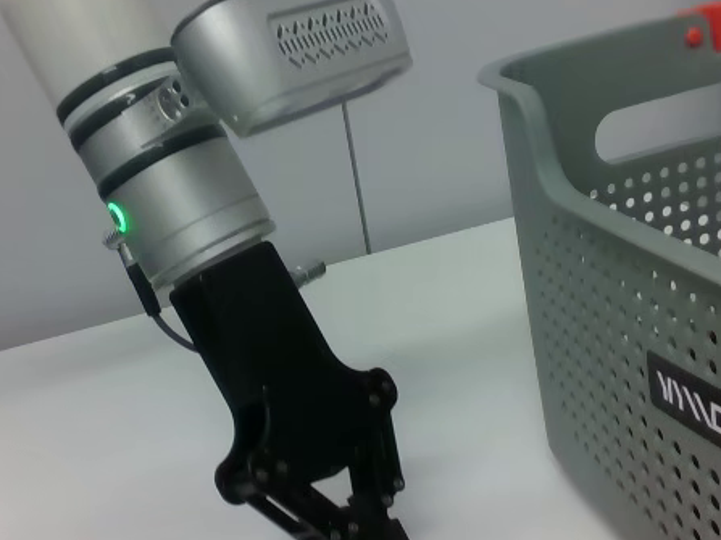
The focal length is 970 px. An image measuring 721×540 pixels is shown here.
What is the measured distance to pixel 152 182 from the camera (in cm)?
38.0

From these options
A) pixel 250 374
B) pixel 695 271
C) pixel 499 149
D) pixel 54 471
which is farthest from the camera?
pixel 499 149

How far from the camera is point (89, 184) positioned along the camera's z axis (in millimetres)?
742

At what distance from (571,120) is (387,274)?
29.9 cm

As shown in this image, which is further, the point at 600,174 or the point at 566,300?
the point at 600,174

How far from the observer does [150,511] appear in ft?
1.660

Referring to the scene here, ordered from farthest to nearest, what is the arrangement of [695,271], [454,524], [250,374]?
1. [454,524]
2. [250,374]
3. [695,271]

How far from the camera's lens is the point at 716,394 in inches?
12.41

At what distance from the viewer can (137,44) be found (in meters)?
0.385

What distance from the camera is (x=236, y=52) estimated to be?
0.366m

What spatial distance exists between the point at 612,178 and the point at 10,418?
404 mm

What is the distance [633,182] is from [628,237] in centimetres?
17.6

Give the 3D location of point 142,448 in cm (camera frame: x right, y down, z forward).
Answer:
(-12.7, 10.4, 56.5)

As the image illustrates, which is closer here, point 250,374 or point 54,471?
point 250,374

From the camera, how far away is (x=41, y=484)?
54.8 centimetres

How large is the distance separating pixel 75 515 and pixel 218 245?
21.6cm

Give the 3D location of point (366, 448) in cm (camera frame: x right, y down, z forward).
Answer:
(0.3, 7.4, 40.6)

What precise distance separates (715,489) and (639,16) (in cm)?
54.7

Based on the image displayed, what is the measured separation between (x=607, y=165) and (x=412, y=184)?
327mm

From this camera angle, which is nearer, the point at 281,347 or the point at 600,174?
the point at 281,347

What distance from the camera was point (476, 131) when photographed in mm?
798

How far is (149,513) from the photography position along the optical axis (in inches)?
19.87

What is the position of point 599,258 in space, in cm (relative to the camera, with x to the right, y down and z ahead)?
(8.8, -0.4, 36.6)
